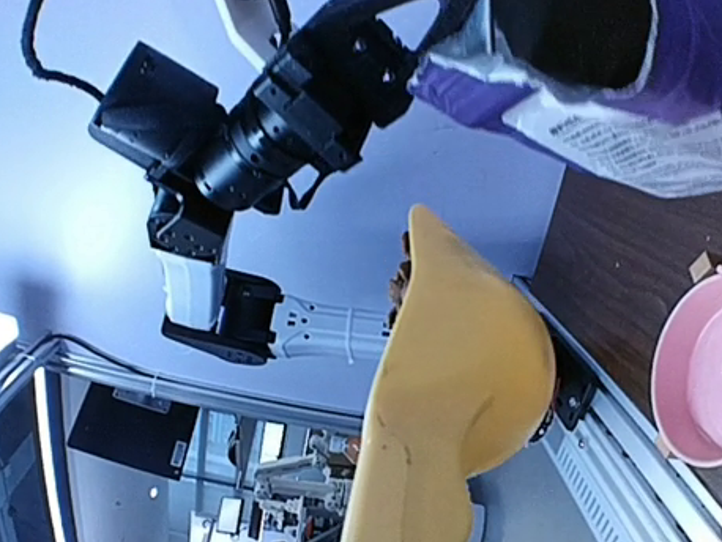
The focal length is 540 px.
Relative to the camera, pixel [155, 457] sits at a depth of 879 mm.
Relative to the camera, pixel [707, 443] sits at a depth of 300 mm.
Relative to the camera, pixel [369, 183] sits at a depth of 752 mm.
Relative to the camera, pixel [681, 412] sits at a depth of 331 mm.
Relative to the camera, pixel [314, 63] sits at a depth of 237 mm.
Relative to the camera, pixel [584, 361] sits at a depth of 550 mm.
